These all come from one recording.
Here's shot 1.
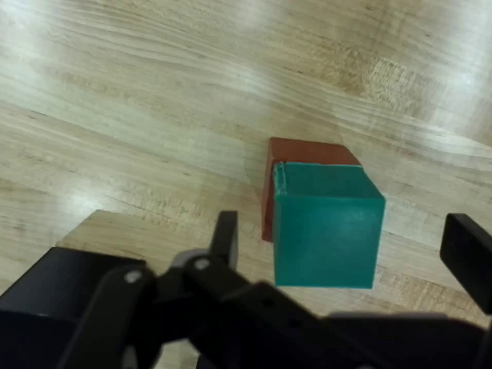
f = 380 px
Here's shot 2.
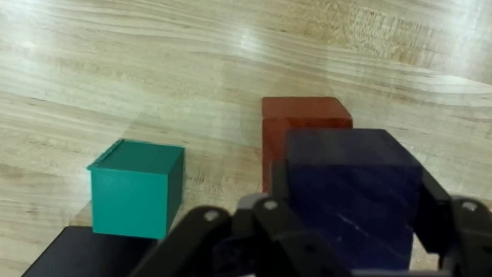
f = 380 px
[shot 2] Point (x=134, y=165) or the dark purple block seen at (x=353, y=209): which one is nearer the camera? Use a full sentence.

Of point (x=134, y=165) and the dark purple block seen at (x=353, y=209), the camera is closer to the dark purple block seen at (x=353, y=209).

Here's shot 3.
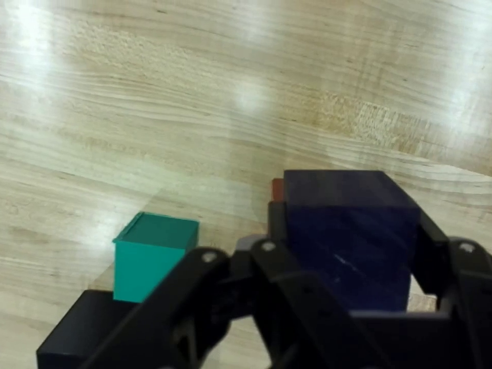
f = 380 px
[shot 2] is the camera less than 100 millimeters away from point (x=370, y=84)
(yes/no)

no

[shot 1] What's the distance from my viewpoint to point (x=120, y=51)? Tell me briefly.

In camera coordinates, point (x=120, y=51) has a depth of 231 millimeters.

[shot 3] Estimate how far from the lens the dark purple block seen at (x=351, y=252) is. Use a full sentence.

The estimated depth of the dark purple block seen at (x=351, y=252) from the camera is 136 millimeters.

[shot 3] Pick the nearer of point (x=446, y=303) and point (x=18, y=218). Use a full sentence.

Weighing point (x=446, y=303) against point (x=18, y=218) for camera distance, the nearer is point (x=446, y=303).

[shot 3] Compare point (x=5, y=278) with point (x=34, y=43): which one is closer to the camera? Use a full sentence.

Weighing point (x=5, y=278) against point (x=34, y=43) for camera distance, the nearer is point (x=34, y=43).

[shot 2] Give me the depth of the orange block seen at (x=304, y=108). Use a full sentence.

From the lens, the orange block seen at (x=304, y=108) is about 223 millimeters away.

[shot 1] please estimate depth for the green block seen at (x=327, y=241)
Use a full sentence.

The green block seen at (x=327, y=241) appears at a camera distance of 155 millimeters.

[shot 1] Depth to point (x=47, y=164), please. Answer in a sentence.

The distance between the camera and point (x=47, y=164) comes out to 258 millimeters.

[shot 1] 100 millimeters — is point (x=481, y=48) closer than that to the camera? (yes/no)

no

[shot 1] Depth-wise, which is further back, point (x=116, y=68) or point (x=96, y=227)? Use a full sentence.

Measured from the camera, the farther of point (x=116, y=68) and point (x=96, y=227) is point (x=96, y=227).

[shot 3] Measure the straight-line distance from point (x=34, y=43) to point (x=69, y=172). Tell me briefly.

The 3D distance between point (x=34, y=43) and point (x=69, y=172) comes to 87 millimeters.

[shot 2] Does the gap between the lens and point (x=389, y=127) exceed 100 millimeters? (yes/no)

yes

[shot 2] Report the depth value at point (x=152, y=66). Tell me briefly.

The camera is separated from point (x=152, y=66) by 247 millimeters.

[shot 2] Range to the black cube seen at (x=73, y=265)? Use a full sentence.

Judging by eye, the black cube seen at (x=73, y=265) is 246 millimeters from the camera.

